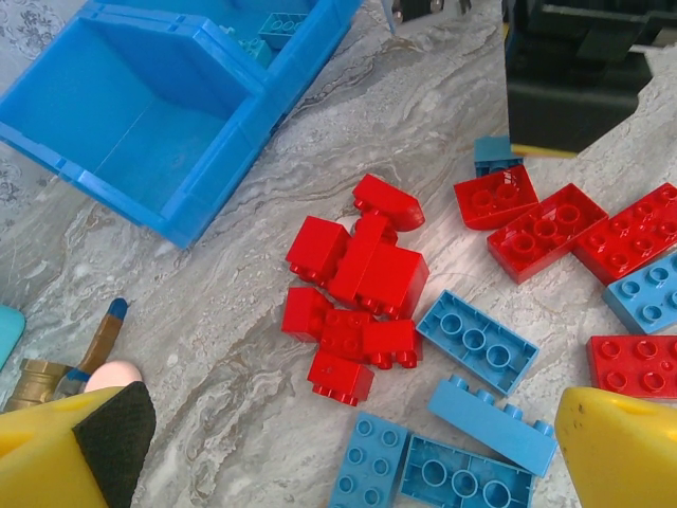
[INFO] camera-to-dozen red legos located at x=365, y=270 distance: 10.9 inches
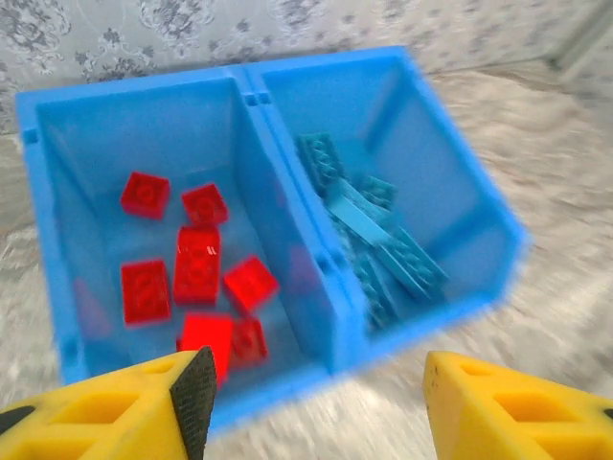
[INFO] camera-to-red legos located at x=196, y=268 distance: 11.1 inches
